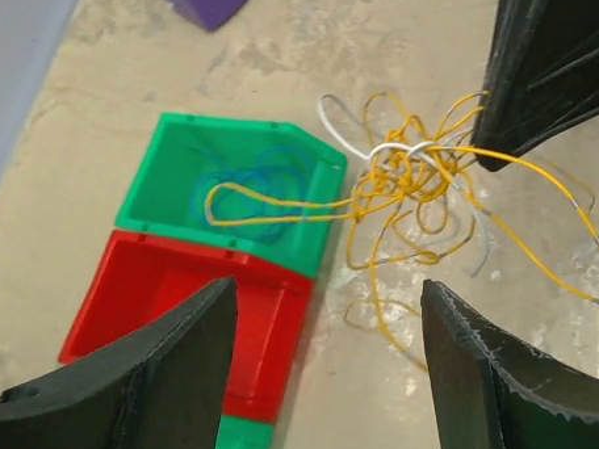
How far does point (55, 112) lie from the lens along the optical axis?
26.86 inches

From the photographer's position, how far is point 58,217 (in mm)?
613

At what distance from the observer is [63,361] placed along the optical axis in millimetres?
440

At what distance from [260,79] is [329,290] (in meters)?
0.264

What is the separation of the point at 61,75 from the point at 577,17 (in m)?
0.690

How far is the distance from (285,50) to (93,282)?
1.062 ft

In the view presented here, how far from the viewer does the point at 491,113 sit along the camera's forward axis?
0.190m

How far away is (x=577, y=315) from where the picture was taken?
38.7 centimetres

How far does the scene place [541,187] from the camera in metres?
0.433

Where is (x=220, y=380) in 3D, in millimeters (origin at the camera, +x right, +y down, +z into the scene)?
(-20, 39, 132)

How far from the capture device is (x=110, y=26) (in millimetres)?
709

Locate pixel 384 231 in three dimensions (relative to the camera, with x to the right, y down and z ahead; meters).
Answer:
(0.079, 0.007, 0.469)

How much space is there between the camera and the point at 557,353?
0.383 metres

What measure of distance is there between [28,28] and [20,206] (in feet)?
0.872

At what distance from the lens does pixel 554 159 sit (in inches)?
17.19

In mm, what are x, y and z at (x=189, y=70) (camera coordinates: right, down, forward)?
(-131, -187, 629)

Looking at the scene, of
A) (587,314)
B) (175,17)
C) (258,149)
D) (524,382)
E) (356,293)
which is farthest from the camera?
(175,17)

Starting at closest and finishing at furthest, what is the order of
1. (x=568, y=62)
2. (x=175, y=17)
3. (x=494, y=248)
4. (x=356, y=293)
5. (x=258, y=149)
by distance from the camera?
1. (x=568, y=62)
2. (x=494, y=248)
3. (x=356, y=293)
4. (x=258, y=149)
5. (x=175, y=17)

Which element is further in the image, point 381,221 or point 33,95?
point 33,95

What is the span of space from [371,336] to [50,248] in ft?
1.245

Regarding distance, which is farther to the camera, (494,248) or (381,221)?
(381,221)

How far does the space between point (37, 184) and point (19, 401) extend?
2.097ft

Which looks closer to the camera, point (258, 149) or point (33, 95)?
point (258, 149)
